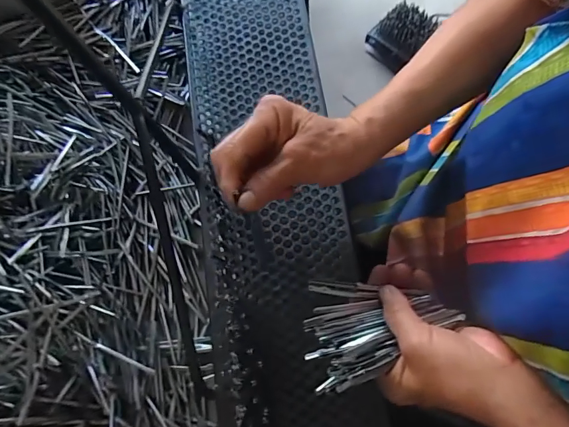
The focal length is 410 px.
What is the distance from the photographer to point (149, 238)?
484mm

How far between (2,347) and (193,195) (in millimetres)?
244

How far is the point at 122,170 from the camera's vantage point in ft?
1.638

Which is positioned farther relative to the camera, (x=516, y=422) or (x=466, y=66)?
(x=466, y=66)

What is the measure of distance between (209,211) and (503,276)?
33.0 cm

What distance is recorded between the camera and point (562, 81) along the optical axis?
0.704 ft

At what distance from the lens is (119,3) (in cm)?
57.3

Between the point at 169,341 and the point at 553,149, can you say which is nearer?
the point at 553,149

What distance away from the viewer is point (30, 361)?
15.38 inches

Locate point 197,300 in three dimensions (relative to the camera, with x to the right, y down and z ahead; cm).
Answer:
(-9.9, 9.9, 46.4)

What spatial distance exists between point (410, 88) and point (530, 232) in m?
0.138

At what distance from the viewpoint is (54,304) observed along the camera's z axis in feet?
1.337

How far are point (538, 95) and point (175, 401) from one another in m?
0.419

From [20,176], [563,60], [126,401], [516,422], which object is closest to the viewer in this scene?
[563,60]

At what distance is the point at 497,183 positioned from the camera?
0.882 feet

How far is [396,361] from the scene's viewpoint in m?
0.296

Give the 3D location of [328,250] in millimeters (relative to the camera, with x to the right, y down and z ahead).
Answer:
(53, 44, 487)

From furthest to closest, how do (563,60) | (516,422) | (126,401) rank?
(126,401)
(516,422)
(563,60)

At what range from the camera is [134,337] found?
1.464 feet

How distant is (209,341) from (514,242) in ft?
1.047

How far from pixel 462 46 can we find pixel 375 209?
0.231 m

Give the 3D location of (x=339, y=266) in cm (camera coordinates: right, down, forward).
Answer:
(6.5, 6.2, 48.0)

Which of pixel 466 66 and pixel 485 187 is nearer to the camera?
pixel 485 187
